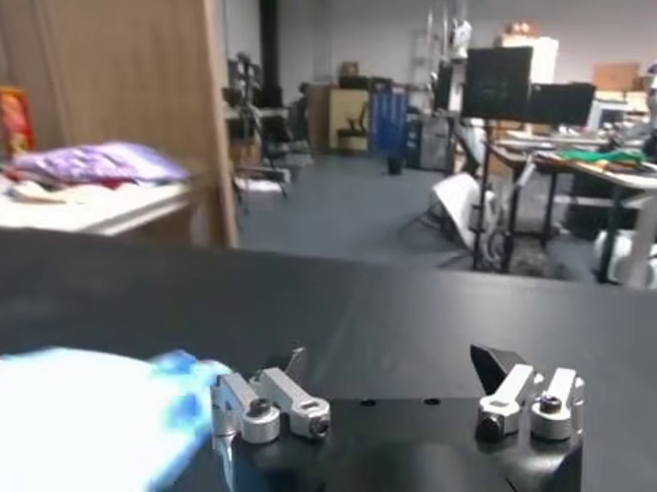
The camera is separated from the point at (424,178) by 533.1 cm.
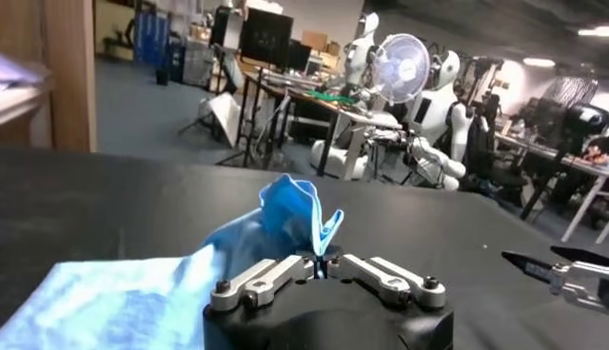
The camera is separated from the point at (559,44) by 488.5 cm.
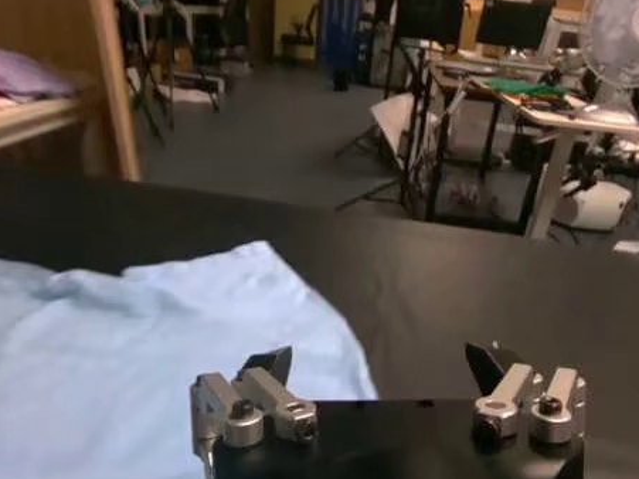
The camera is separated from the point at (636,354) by 41.9 cm.
